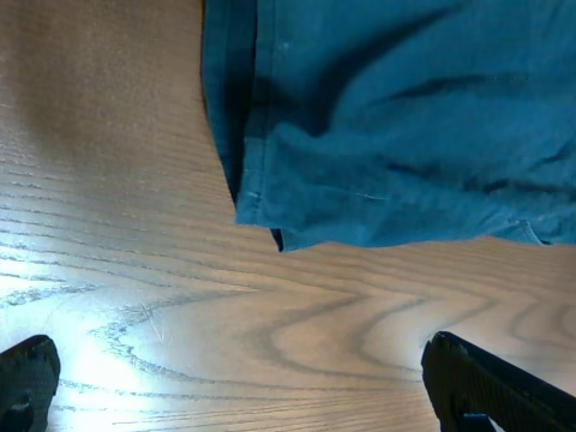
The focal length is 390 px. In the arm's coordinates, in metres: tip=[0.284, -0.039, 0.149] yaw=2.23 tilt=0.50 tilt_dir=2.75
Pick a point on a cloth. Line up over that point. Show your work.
Cloth: pixel (415, 115)
Going straight down, the gripper lands at: (126, 219)
Gap right in the picture ≈ 0.213 m
Gap up in the picture ≈ 0.066 m
Picture right, in the arm's axes = (cos(yaw), sin(yaw)) = (cos(2.23), sin(2.23)) = (-0.612, 0.790)
Picture up, in the arm's axes = (-sin(yaw), cos(yaw)) = (-0.790, -0.612)
Move = gap right * picture right + gap up * picture up = 0.213 * (-0.612, 0.790) + 0.066 * (-0.790, -0.612) = (-0.182, 0.128) m
New position = tip + move = (0.284, -0.039) + (-0.182, 0.128) = (0.102, 0.089) m
Distance to move = sqrt((-0.182)^2 + 0.128^2) = 0.223 m
Lined up before moving (within 0.02 m)? 0.223 >= 0.02, so no
